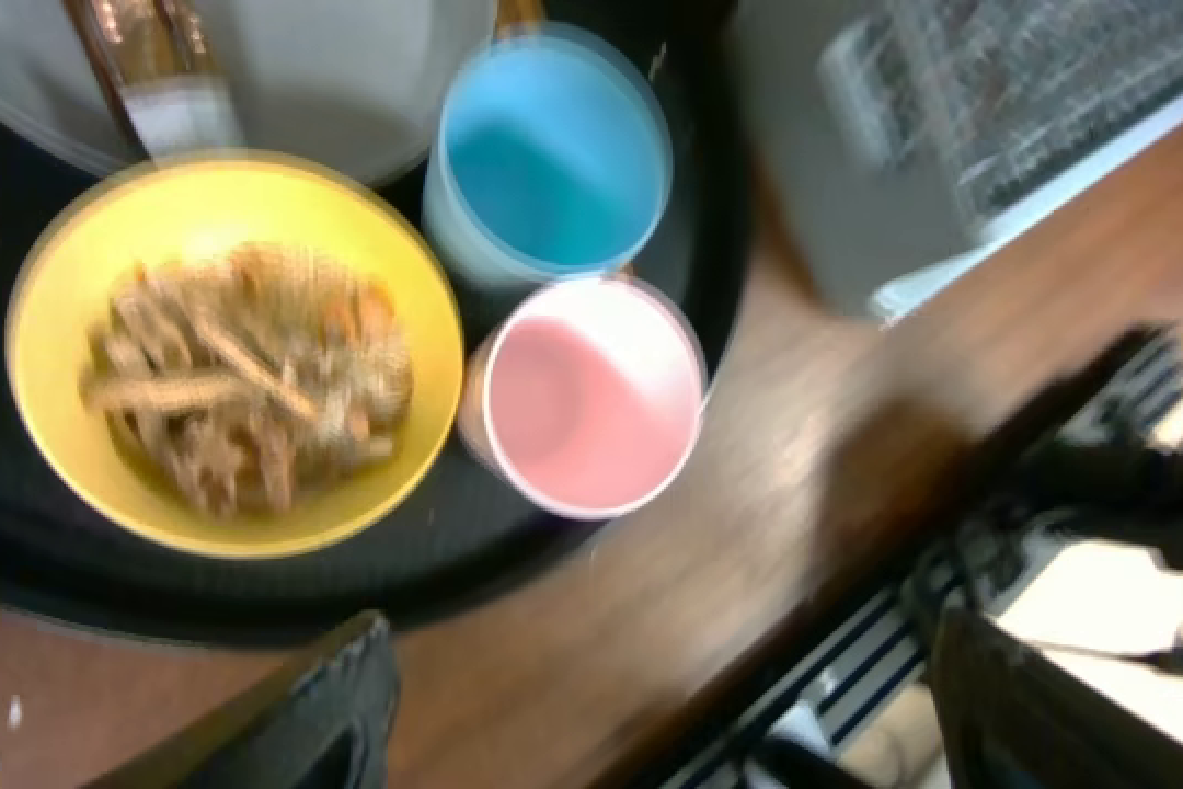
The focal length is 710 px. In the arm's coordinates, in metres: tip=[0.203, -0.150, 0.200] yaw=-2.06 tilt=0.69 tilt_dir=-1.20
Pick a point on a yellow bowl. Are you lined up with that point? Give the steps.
Yellow bowl: pixel (174, 211)
Going straight down, the gripper lands at: (409, 502)
Error right in the image ≈ -0.079 m
Error up in the image ≈ 0.096 m
Image right, in the arm's axes = (cos(yaw), sin(yaw)) = (cos(-2.06), sin(-2.06)) = (-0.470, -0.883)
Image up, in the arm's axes = (-sin(yaw), cos(yaw)) = (0.883, -0.470)
Move = error right · image right + error up · image up = -0.079 · (-0.470, -0.883) + 0.096 · (0.883, -0.470) = (0.122, 0.025) m
Goal = tip + move = (0.203, -0.150) + (0.122, 0.025) = (0.325, -0.125) m
Distance to move = √(0.122² + 0.025²) = 0.125 m
Lined up (within 0.02 m)? 0.125 ≥ 0.02, so no
